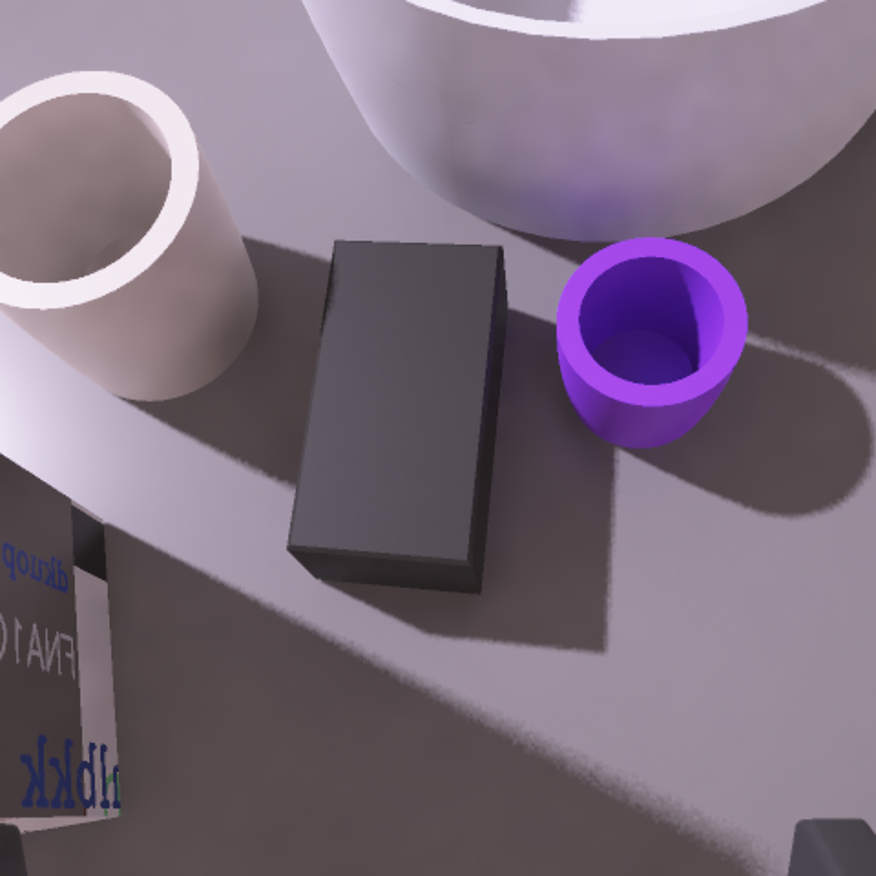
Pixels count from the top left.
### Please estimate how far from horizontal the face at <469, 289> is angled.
0 deg

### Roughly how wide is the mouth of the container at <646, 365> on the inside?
2.4 cm

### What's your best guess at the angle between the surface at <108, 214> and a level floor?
86 deg

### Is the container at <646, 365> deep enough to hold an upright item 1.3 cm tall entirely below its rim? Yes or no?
yes

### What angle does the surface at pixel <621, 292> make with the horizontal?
87 deg

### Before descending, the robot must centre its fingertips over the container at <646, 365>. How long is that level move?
9.3 cm

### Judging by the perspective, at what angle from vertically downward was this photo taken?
20 deg

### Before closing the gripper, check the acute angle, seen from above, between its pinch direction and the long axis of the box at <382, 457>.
83 deg

